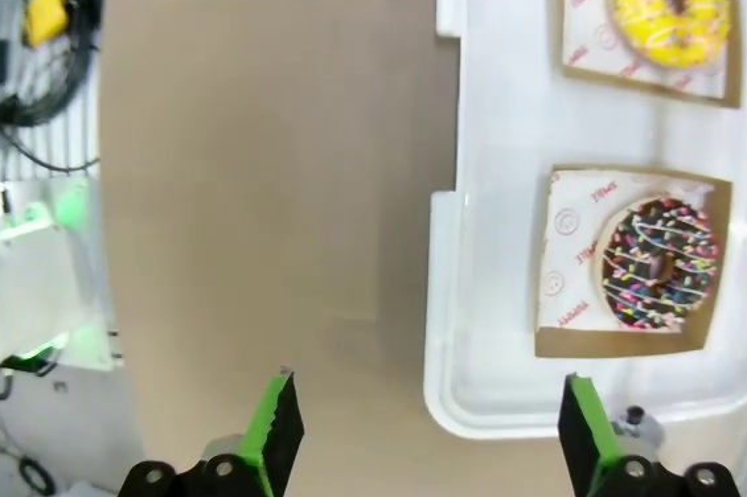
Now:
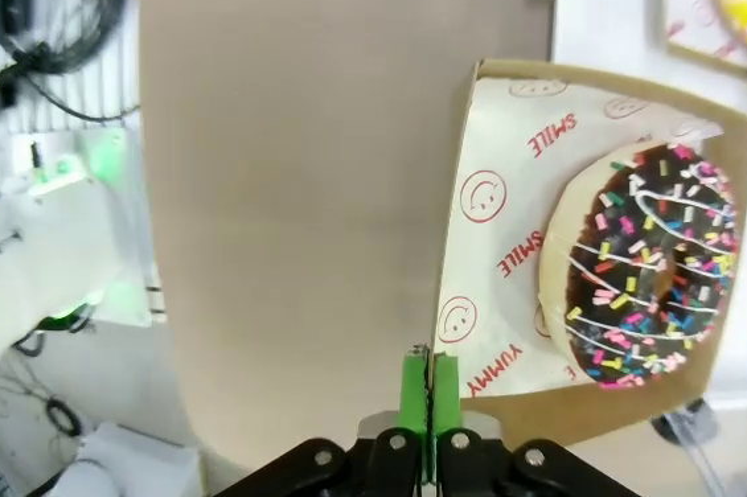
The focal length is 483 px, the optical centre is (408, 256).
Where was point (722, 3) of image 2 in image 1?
[620, 24]
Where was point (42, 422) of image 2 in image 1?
[16, 481]
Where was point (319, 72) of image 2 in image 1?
[253, 117]
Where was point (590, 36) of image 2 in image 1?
[494, 69]
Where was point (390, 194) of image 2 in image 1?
[319, 227]
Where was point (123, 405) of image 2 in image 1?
[96, 464]
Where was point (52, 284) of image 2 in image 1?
[18, 322]
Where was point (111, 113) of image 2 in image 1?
[76, 163]
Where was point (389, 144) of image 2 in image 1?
[316, 180]
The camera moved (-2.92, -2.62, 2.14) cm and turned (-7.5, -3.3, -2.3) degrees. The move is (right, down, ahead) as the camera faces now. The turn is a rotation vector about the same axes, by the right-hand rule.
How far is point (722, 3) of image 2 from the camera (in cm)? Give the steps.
In image 1: (620, 24)
Lens distortion: too large to triangulate
Depth ≈ 22.0 cm
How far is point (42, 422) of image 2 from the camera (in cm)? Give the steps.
In image 1: (16, 481)
Lens distortion: too large to triangulate
Depth ≈ 170.4 cm
